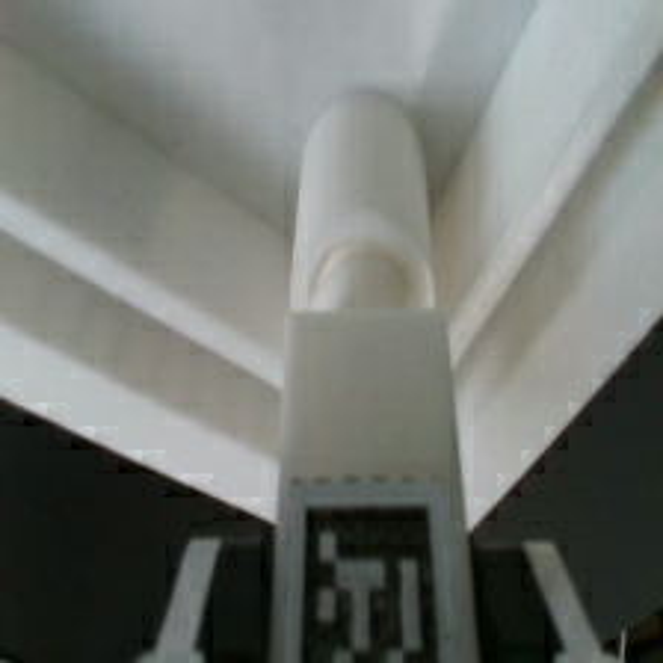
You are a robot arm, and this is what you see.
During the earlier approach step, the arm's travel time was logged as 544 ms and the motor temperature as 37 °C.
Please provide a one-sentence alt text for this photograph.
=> A close view of a white cylindrical part against a white structure with angled ridges, with a patterned marker in the foreground.
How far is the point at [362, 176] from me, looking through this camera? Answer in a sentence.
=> The depth of the point at [362, 176] is 10.6 centimeters.
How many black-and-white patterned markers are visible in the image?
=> One marker.
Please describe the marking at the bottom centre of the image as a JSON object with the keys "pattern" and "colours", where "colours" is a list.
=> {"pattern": "blocky squares and bars", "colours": ["black", "white"]}
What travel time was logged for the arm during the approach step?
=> The arm's travel time was logged as 544 ms.
